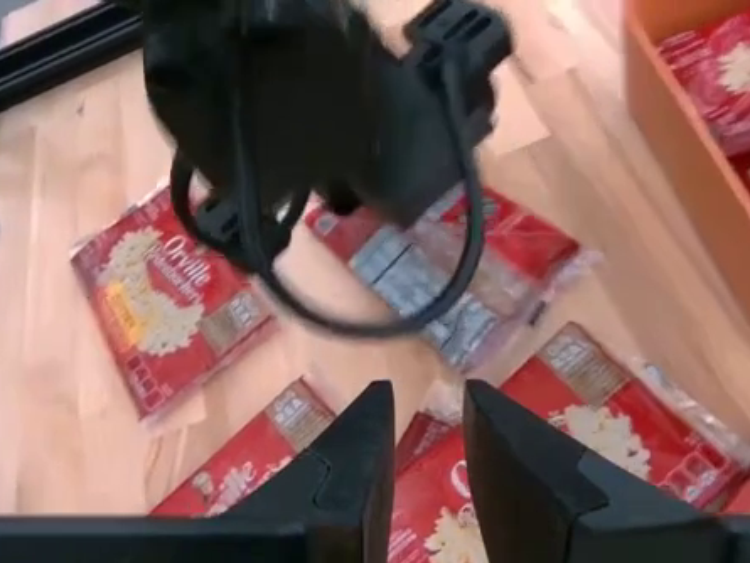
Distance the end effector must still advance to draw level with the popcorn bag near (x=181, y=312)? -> The popcorn bag near (x=181, y=312): 24.4 centimeters.
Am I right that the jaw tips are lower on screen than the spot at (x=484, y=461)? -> Nope.
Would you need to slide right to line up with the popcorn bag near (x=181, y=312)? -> nope
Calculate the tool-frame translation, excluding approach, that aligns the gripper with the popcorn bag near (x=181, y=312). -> Shift 14.6 centimeters left and 7.6 centimeters down.
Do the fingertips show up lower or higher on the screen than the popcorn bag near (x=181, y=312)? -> In the photo, the fingertips appear lower than the popcorn bag near (x=181, y=312).
